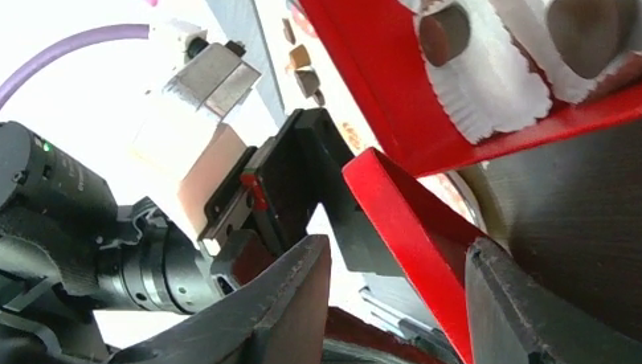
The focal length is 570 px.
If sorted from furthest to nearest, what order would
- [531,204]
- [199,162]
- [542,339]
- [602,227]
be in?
[531,204] > [602,227] > [199,162] > [542,339]

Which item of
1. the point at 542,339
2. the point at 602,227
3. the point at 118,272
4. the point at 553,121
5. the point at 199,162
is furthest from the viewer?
the point at 118,272

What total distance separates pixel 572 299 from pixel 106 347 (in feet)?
0.871

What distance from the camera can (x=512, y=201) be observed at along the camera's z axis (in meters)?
0.334

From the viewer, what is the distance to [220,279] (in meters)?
0.230

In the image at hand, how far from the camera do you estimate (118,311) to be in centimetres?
33.8

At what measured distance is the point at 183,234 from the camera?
281mm

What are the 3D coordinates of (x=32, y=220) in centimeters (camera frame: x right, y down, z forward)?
(-11.6, 1.5, 25.2)

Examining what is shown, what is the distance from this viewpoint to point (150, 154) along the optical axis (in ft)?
0.767

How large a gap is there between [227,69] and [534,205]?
18.6cm

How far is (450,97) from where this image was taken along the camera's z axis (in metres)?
0.292

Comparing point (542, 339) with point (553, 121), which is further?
point (553, 121)

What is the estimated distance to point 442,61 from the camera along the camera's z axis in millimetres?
286

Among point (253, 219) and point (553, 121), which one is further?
point (253, 219)

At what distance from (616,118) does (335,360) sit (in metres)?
0.159

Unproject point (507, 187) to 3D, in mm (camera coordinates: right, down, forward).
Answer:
(111, 3, 329)

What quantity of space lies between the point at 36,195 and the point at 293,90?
442mm

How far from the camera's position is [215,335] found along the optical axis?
82 mm

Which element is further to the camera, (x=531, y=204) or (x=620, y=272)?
(x=531, y=204)

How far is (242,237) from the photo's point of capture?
23.7cm

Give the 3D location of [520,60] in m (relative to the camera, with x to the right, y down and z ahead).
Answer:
(0.083, -0.051, 0.228)

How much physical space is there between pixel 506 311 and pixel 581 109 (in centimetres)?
14.1

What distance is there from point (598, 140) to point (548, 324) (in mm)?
182
